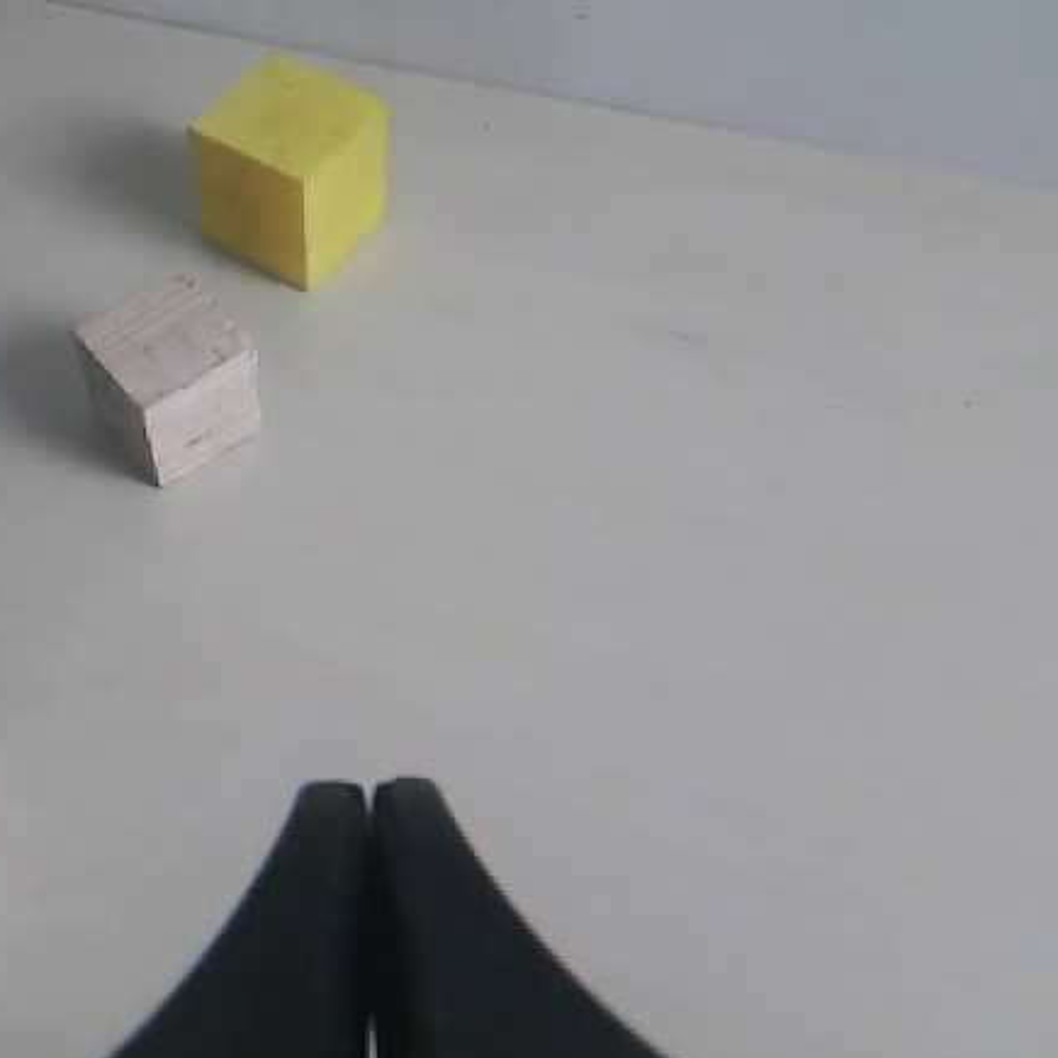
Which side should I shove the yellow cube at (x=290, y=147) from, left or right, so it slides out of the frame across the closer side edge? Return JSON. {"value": "right"}
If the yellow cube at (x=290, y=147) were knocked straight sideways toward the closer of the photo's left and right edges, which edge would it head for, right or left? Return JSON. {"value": "left"}
